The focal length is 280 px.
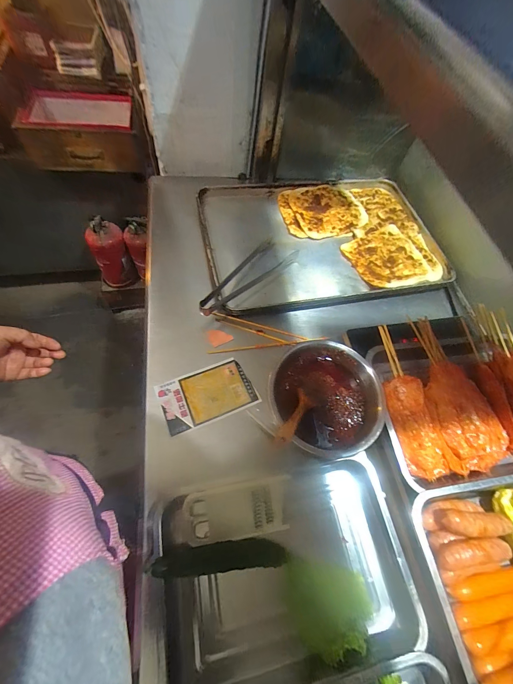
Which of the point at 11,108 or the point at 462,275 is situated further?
the point at 462,275

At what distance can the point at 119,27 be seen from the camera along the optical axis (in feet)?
2.188

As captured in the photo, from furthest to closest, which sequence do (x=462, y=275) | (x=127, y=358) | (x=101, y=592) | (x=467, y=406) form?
(x=127, y=358), (x=462, y=275), (x=467, y=406), (x=101, y=592)

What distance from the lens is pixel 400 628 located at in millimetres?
394

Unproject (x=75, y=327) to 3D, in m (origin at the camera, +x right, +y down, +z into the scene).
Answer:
(-0.927, -0.074, 1.445)

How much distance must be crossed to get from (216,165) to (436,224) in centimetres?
81.7

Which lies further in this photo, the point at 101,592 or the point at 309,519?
the point at 309,519

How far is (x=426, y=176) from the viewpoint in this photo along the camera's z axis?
3.080 ft

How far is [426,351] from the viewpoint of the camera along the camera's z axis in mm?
544

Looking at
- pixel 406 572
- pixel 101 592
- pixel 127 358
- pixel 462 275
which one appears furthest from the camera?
pixel 127 358

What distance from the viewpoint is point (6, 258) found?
1199 millimetres

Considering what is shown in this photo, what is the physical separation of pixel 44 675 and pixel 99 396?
4.108 feet

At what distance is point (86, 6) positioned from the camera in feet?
2.258

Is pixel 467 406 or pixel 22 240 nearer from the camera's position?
pixel 467 406

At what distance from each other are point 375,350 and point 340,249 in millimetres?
328

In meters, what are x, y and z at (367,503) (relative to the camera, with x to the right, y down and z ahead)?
(0.191, 0.280, 0.488)

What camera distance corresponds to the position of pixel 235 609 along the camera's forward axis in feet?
1.319

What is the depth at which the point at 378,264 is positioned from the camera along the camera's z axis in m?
0.716

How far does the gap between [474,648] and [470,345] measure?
48.7 centimetres

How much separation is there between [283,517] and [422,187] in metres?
1.093

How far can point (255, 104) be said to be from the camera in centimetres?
78.3

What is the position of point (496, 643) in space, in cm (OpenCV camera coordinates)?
(30.4, 38.2, 35.8)

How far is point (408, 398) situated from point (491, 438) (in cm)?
14.3
